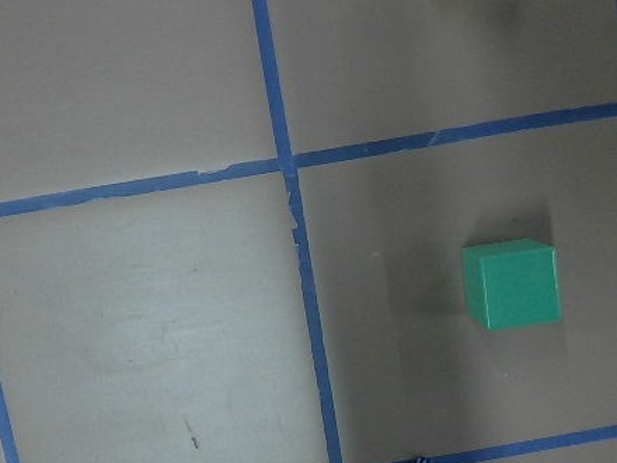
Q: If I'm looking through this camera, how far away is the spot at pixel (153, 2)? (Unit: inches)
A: 17.6 inches
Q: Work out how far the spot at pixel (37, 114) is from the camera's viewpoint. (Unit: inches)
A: 17.8 inches
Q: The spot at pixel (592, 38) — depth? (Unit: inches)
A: 18.1 inches
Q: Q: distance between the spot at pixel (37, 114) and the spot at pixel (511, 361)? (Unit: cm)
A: 38.3 centimetres
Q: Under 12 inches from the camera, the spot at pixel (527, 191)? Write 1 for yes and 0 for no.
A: 0
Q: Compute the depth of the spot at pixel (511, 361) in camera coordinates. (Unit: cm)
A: 48.2 centimetres
